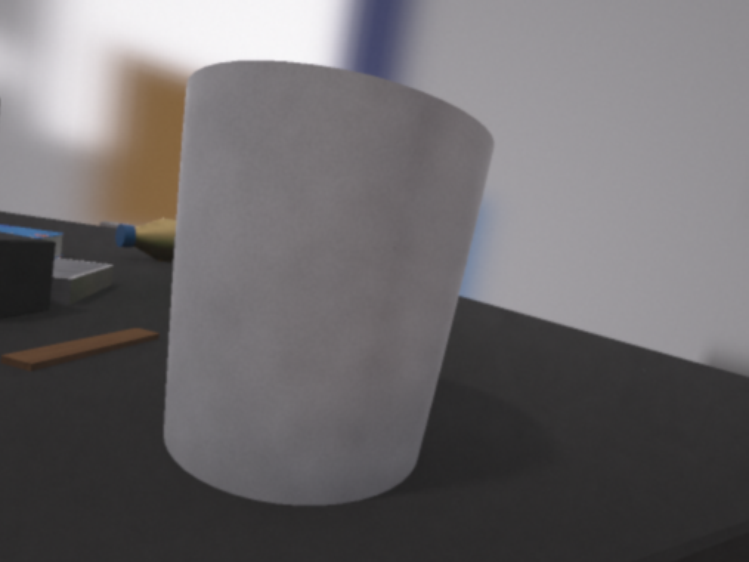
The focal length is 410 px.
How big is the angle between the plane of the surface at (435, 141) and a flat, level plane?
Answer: roughly 88°
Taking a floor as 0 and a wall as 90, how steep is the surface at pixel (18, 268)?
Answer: roughly 90°
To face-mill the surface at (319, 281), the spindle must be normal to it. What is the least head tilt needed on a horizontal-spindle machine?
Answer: roughly 3°
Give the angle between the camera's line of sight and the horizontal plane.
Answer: roughly 4°
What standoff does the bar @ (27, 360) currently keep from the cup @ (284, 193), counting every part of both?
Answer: roughly 2.4 inches
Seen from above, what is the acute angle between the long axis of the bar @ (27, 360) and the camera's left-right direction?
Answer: roughly 78°
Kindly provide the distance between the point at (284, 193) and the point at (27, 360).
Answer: roughly 5.4 inches
